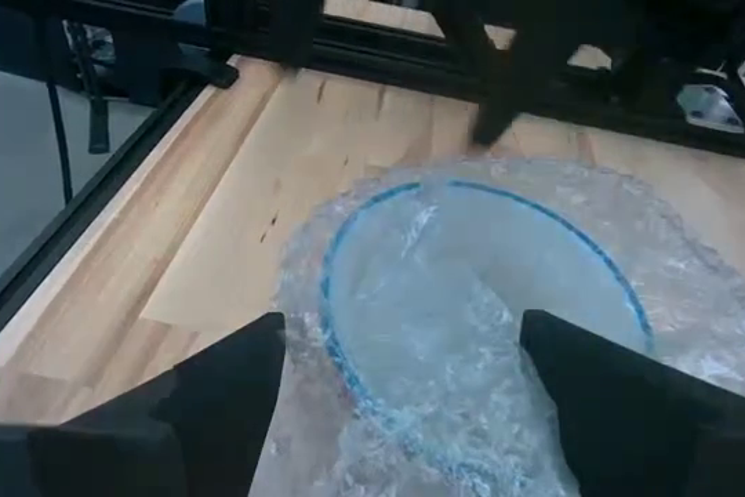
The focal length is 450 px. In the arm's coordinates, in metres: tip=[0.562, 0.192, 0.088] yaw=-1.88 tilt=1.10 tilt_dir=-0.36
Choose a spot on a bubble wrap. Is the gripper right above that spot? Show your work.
Bubble wrap: at (417, 413)
Where the gripper would land: (402, 332)
Gap right in the image ≈ 0.002 m
Gap up in the image ≈ -0.019 m
Image right, in the arm's axes = (cos(yaw), sin(yaw)) = (cos(-1.88), sin(-1.88)) = (-0.304, -0.953)
Image up, in the arm's axes = (-sin(yaw), cos(yaw)) = (0.953, -0.304)
Move = gap right × image right + gap up × image up = 0.002 × (-0.304, -0.953) + (-0.019) × (0.953, -0.304) = (-0.019, 0.004) m
New position = tip + move = (0.562, 0.192) + (-0.019, 0.004) = (0.543, 0.196) m
Distance to move = √((-0.019)² + 0.004²) = 0.019 m
Lined up (within 0.02 m)? 0.019 < 0.02, so yes
